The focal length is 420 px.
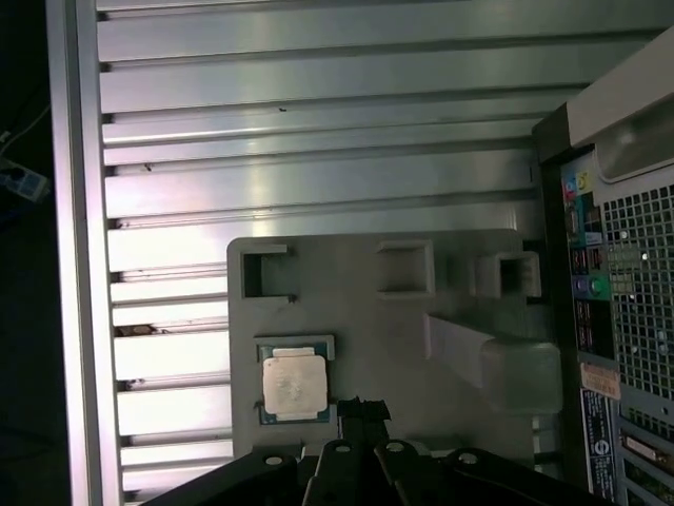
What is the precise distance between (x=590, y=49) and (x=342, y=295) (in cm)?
27.0

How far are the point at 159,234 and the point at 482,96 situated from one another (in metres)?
0.266

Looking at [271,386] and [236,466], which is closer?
[236,466]

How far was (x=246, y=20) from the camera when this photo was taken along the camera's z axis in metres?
0.315

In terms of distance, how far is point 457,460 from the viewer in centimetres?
10.7

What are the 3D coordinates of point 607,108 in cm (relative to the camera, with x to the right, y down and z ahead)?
(14.8, -8.2, 22.6)

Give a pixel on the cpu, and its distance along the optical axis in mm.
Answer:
(296,383), 284 mm

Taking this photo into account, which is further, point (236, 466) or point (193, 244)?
point (193, 244)

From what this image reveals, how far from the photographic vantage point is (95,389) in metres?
0.301

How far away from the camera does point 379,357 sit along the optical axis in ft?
0.986

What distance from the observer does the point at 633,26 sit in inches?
12.61

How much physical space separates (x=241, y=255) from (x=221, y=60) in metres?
0.160

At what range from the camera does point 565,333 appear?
0.295m

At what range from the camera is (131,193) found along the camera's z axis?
0.308 m

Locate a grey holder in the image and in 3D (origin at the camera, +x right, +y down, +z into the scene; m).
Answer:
(348,306), at (0.008, 0.035, 0.301)

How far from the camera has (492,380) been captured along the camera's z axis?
168 mm

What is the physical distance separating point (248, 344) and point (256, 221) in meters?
0.089

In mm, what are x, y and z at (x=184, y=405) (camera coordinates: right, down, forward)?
(-111, 107, 302)

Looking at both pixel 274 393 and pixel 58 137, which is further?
pixel 58 137
